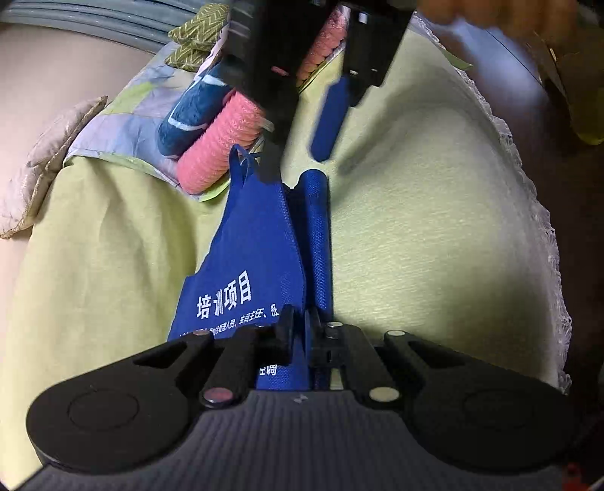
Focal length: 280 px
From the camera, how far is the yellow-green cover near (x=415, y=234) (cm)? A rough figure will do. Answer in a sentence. The distance from the camera to the yellow-green cover near (x=415, y=234) is 14 cm.
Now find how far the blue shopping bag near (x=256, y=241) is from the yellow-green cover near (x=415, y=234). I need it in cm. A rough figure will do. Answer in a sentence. The segment joining the yellow-green cover near (x=415, y=234) and the blue shopping bag near (x=256, y=241) has a length of 12 cm.
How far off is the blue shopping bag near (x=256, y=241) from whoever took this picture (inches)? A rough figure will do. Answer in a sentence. The camera is separated from the blue shopping bag near (x=256, y=241) by 8 in.
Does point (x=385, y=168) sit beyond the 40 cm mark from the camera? No
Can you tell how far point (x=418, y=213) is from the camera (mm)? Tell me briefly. The distance from the camera to point (x=418, y=213) is 142 mm.
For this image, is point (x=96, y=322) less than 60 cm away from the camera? Yes
